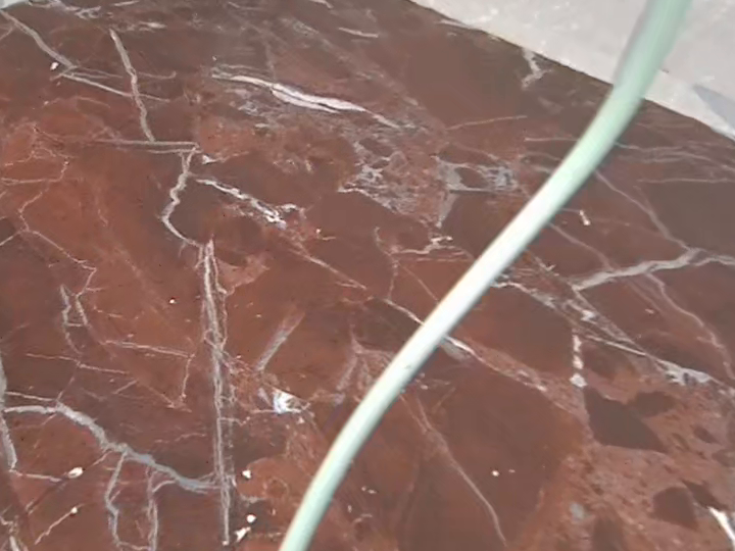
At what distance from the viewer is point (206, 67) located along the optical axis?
43.8cm

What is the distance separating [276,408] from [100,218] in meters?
0.130

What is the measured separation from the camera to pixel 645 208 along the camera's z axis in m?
0.407

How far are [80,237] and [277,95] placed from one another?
174mm

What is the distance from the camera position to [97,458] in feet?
0.745

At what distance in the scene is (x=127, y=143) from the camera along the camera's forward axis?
362 millimetres

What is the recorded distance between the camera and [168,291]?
290 mm

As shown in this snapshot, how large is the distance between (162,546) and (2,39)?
1.187ft

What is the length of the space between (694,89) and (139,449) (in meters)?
0.455

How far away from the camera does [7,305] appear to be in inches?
10.43

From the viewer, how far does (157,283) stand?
0.292m

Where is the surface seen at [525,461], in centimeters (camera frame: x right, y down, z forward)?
(5.3, 6.2, 26.8)

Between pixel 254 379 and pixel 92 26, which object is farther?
pixel 92 26

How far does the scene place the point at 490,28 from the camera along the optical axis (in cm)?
59.3

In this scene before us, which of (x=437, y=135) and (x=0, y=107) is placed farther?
(x=437, y=135)

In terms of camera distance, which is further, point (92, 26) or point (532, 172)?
point (92, 26)

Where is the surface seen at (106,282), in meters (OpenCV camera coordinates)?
(-0.115, 0.003, 0.286)
